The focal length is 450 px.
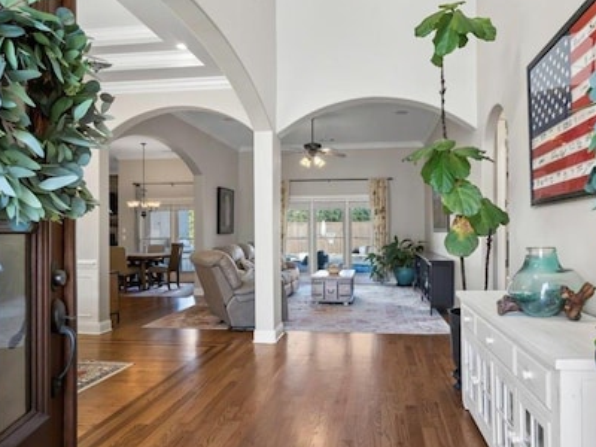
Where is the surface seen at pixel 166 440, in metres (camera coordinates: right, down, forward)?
(-0.79, 1.32, 2.74)

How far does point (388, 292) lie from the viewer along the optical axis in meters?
8.45

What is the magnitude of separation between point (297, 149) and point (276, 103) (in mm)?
5003

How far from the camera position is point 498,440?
2212 mm

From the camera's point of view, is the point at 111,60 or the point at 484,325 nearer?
the point at 484,325

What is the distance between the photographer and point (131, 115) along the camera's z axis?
5.99 m

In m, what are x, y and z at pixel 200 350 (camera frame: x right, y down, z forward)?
(-1.03, 1.36, 4.79)

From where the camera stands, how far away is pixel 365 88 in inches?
195

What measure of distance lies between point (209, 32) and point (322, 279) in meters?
4.67

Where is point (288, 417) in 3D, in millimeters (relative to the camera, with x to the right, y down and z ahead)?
(-59, 1316, 2998)

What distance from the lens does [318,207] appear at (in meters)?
10.7

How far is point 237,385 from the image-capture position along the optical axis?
12.1 ft

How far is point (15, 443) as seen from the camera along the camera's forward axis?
1025 millimetres

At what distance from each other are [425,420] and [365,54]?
382 cm

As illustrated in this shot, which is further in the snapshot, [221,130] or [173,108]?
[221,130]

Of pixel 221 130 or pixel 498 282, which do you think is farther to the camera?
pixel 221 130

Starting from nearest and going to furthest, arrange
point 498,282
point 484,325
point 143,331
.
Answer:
point 484,325
point 498,282
point 143,331

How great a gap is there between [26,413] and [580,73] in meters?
2.68

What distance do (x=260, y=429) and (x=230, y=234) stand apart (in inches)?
286

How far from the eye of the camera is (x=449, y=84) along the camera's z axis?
4.76 metres

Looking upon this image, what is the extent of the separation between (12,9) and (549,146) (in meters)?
2.71

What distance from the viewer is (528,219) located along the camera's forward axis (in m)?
3.09

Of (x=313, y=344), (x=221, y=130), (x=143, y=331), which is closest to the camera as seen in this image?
(x=313, y=344)
